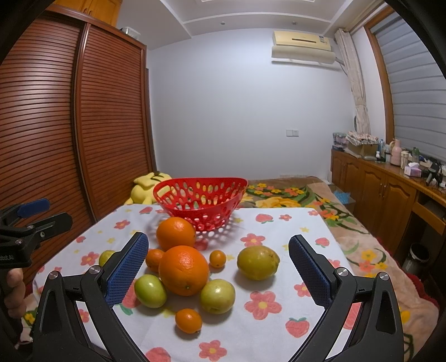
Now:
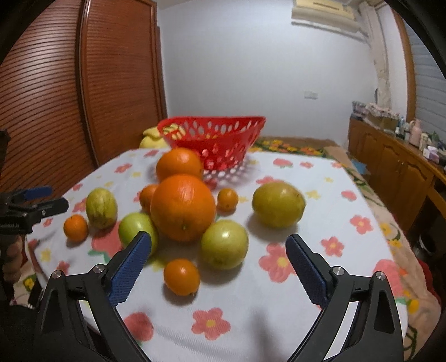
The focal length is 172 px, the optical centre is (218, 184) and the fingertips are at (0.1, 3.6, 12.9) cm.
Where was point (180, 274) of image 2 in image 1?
[187, 319]
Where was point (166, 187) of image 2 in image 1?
[171, 257]
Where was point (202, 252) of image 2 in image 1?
[202, 303]
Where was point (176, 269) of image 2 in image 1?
[184, 316]
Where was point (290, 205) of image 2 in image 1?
[265, 264]
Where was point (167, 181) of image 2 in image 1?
[170, 251]
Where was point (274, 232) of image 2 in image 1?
[255, 283]
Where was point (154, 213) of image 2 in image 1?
[162, 275]
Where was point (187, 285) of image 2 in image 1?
[193, 326]
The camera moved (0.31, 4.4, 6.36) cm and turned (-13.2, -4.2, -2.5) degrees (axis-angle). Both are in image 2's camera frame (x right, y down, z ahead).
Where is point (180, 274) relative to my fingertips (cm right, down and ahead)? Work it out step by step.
In image 1: (187, 319)
Lens distortion: too large to triangulate
Depth ≈ 13.3 cm
Right of the camera ≈ -3.3 cm
Down from the camera ≈ 7.9 cm
Offset = (right, down, depth) − fingertips = (-3.3, 7.9, 13.3) − (0.1, 3.6, 12.9) = (-3.4, 4.3, 0.4) cm
Would the fingertips close on that exact spot? no
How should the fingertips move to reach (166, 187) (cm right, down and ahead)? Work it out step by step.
In image 1: (171, 257)
Lens distortion: too large to triangulate
Depth ≈ 17.7 cm
Right of the camera = (x − centre x) × depth / focal length = (166 − 218) × 17.7 / 172 = -5.4 cm
Down from the camera = (y − centre y) × depth / focal length = (187 − 184) × 17.7 / 172 = 0.3 cm
Offset = (right, down, depth) − fingertips = (-5.4, 0.3, 17.7) − (0.1, 3.6, 12.9) = (-5.5, -3.3, 4.8) cm
Would the fingertips close on that exact spot? no
